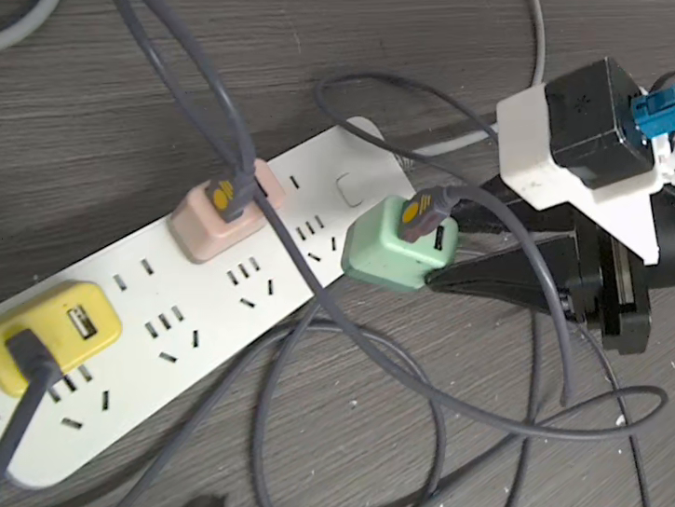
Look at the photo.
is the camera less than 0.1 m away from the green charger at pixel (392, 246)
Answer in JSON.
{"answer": false}
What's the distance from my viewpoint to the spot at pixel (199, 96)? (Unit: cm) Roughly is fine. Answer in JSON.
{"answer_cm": 40}
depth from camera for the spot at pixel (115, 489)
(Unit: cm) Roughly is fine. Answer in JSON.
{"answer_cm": 35}
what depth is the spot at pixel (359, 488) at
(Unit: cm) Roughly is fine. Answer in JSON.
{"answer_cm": 39}
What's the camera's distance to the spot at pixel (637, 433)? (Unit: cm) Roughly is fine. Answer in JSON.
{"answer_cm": 47}
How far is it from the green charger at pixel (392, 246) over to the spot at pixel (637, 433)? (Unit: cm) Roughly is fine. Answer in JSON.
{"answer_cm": 32}
